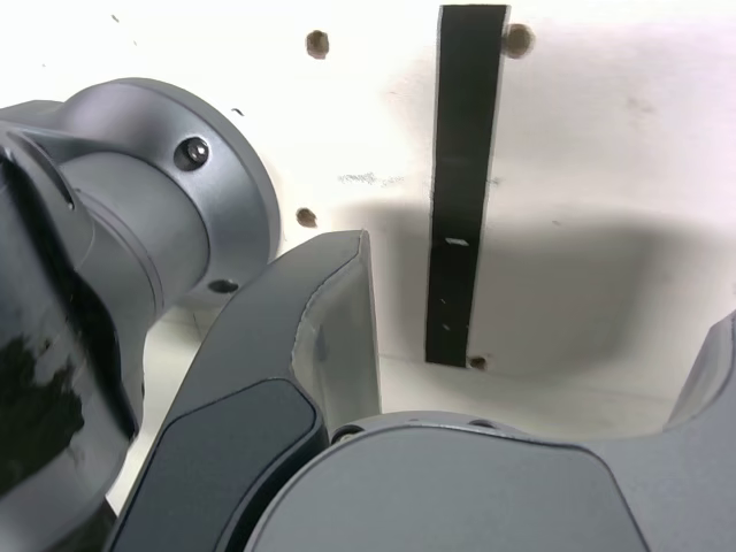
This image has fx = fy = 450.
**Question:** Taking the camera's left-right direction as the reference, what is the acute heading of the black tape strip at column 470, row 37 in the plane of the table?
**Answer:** ~88 degrees.

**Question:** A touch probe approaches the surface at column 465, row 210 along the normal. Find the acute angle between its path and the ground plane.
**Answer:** ~90 degrees.

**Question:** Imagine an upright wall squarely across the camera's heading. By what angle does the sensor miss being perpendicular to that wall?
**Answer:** ~37 degrees.

